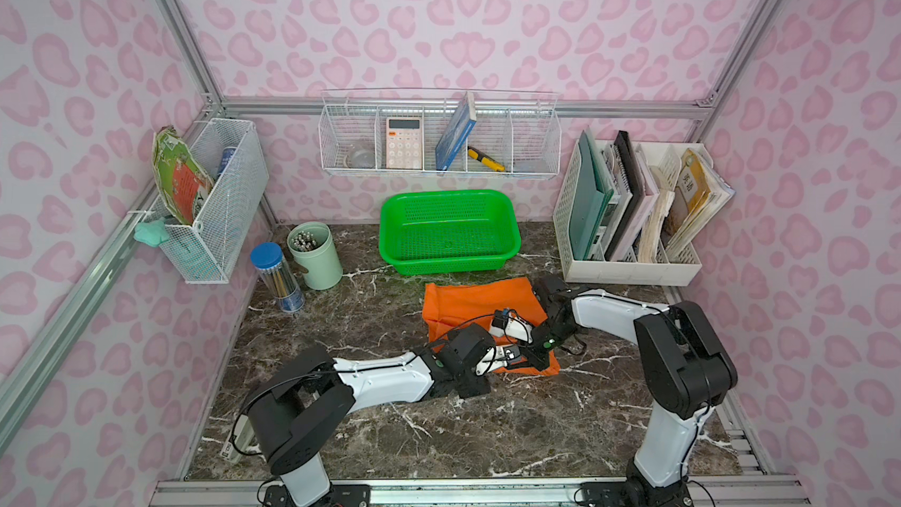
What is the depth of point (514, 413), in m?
0.862
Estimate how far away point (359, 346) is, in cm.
96.5
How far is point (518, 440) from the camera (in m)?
0.828
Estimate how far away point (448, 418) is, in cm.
85.9
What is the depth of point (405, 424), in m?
0.850
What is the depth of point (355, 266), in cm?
113.0
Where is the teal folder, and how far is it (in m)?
(592, 200), 0.882 m
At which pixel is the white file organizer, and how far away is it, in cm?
(604, 210), 88.3 cm
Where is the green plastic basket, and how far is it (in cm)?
(429, 232), 120.8 cm
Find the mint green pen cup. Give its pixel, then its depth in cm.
(312, 241), 95.6 cm
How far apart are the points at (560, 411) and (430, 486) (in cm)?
31.4
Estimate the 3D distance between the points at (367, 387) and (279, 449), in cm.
11.8
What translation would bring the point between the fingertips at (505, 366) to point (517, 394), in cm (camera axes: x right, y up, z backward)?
2.4, -5.9, 1.7
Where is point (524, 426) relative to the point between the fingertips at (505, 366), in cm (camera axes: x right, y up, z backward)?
3.0, -11.1, 6.0
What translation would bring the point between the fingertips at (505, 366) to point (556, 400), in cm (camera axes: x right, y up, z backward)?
10.8, -6.8, 2.5
